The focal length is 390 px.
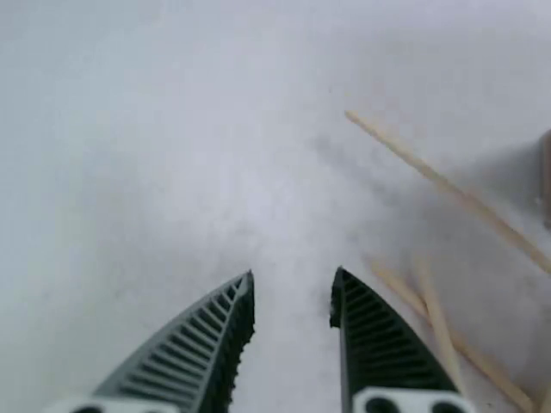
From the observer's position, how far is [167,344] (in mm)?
92

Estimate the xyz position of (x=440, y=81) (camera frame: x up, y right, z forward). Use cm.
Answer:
(7.6, 9.9, 23.5)

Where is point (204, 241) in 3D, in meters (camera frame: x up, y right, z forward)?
(-0.019, -0.039, 0.210)

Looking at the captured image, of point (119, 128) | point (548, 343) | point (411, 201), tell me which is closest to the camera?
point (548, 343)

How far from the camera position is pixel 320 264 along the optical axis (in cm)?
19.7

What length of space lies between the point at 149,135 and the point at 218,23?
0.10 meters

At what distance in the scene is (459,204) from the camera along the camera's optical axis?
202 mm

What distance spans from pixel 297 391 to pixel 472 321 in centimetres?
8.6

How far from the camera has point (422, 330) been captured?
179mm

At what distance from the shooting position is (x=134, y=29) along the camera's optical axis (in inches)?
11.24

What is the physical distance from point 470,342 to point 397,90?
145 mm

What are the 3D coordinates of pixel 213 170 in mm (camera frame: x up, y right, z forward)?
(21, -37, 228)

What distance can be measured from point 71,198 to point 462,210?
0.22 m

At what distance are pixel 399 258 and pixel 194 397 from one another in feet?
0.46

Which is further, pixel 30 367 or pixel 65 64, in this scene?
pixel 65 64

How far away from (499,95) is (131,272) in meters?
0.23

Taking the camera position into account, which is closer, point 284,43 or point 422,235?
point 422,235

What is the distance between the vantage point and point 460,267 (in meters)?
0.19

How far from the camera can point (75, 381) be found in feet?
0.62

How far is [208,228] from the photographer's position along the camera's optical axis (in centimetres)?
21.3

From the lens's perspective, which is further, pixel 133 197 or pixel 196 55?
pixel 196 55

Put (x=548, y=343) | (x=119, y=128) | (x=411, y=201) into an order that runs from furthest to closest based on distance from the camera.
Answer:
(x=119, y=128) → (x=411, y=201) → (x=548, y=343)

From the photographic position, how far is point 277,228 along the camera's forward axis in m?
0.21
